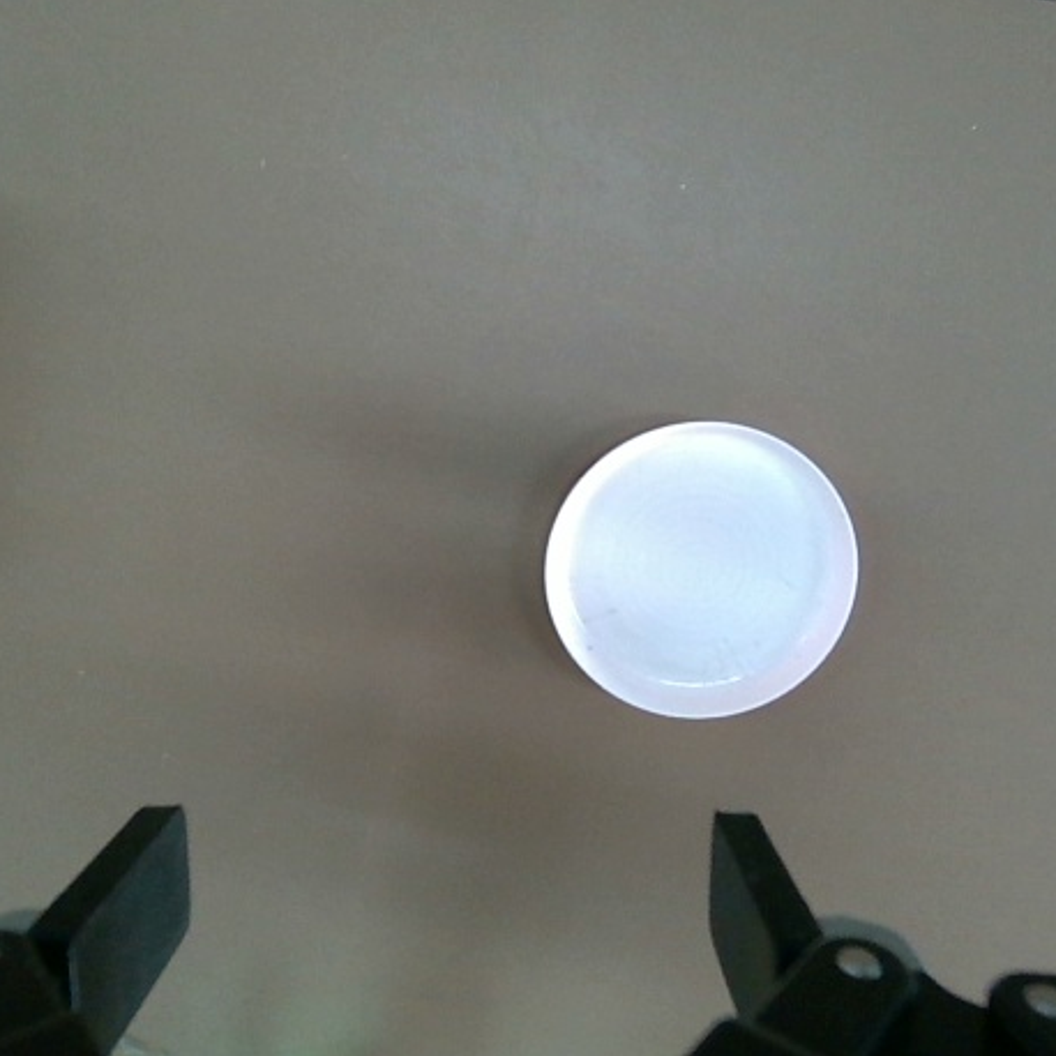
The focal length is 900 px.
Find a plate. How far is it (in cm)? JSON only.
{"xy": [704, 561], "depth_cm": 54.1}
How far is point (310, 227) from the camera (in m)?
0.52
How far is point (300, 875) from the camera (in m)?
0.62
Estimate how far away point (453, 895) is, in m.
0.61
